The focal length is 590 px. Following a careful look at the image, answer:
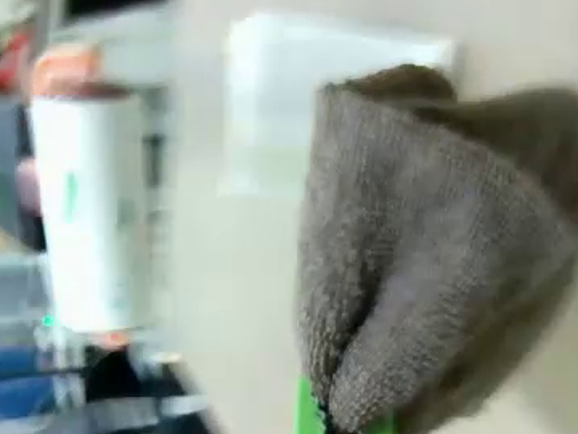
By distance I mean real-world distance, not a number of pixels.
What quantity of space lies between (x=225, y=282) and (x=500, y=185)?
1.661 feet

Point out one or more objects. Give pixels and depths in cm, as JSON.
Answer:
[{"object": "cloth", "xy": [442, 248], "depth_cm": 12.2}]

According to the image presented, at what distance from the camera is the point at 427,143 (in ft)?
0.392

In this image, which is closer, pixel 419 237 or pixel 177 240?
pixel 419 237

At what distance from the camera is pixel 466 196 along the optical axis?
0.392 ft

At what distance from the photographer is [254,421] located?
21.96 inches

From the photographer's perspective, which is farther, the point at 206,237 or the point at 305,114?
the point at 206,237

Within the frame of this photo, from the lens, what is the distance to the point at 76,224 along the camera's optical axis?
0.747ft

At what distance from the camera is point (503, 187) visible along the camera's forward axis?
118mm

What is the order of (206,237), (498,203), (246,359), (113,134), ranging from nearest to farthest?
1. (498,203)
2. (113,134)
3. (246,359)
4. (206,237)

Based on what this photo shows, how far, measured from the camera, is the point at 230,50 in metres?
0.565

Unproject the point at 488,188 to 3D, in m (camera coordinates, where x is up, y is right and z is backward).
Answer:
(0.006, 0.042, -0.118)

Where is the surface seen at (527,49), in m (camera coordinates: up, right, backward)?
(0.083, 0.120, -0.268)

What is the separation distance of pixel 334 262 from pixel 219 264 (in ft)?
1.630

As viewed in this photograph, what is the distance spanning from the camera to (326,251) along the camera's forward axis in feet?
0.419

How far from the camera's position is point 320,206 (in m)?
0.129

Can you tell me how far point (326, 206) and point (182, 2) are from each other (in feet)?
2.024

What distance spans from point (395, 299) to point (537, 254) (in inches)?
1.33
